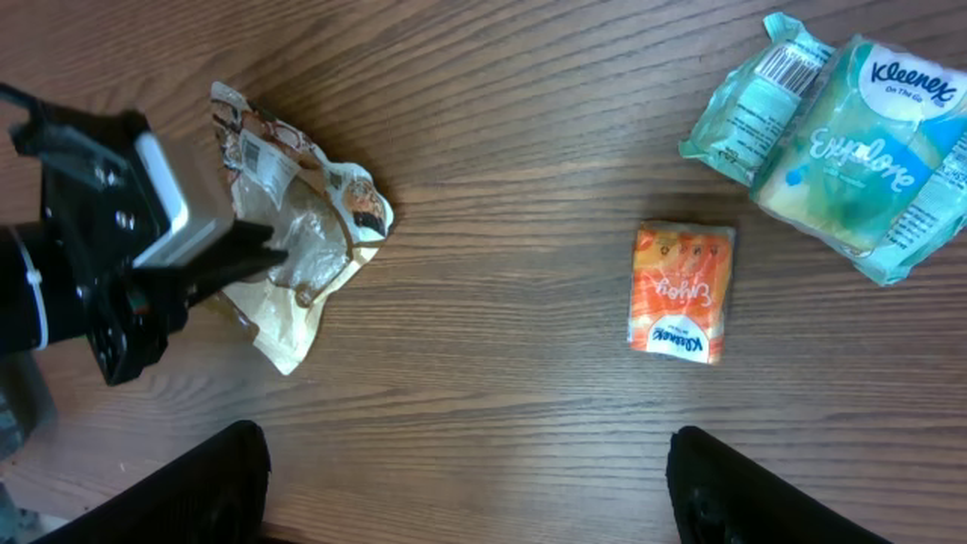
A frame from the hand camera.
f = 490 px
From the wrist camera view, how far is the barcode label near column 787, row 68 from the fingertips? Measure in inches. 9.1 in
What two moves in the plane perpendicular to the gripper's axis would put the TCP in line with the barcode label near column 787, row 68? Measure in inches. 5.6 in right, 2.5 in up
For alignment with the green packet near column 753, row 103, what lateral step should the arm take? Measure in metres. 0.130 m right
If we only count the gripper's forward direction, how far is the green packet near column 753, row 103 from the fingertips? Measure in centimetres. 17.5 cm
